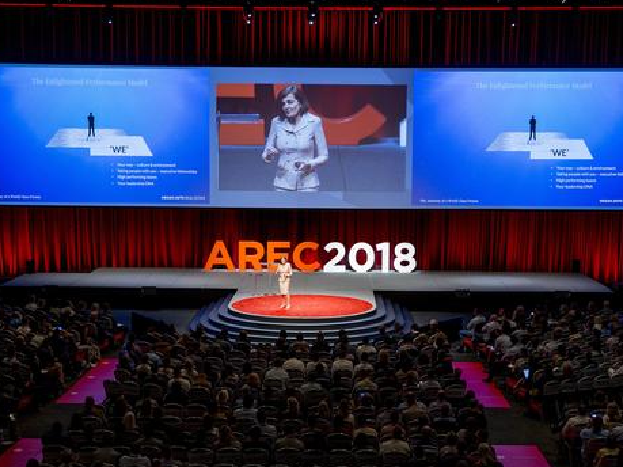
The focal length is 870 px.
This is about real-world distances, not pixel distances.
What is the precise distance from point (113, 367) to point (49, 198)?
7.31 meters

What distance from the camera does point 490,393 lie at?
16.2 metres

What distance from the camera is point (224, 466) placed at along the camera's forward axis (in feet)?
32.0

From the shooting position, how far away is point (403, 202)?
23.3m

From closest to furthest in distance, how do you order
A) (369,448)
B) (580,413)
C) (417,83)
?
(369,448) < (580,413) < (417,83)

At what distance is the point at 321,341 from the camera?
51.6ft

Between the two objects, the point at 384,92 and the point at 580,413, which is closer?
the point at 580,413

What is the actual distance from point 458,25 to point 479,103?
2.71 meters

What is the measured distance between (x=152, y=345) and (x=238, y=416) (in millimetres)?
4804

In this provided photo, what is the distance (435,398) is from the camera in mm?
13313

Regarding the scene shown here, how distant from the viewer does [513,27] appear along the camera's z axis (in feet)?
78.8

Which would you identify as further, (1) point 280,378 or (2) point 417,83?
(2) point 417,83

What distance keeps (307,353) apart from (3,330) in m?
5.96

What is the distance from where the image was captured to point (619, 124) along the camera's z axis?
2287cm

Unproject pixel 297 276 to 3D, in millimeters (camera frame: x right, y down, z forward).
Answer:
(-371, 1172, 23755)

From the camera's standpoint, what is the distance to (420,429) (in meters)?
11.4

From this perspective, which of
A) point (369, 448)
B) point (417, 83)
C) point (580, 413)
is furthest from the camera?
point (417, 83)

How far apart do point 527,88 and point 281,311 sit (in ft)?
29.7

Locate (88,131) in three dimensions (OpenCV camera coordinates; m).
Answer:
(-5.93, -2.73, 23.09)

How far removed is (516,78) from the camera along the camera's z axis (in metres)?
22.8

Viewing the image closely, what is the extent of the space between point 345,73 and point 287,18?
8.75 ft

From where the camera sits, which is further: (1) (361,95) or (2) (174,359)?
(1) (361,95)

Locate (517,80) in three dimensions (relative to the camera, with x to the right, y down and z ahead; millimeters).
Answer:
(5441, -4026, 22826)
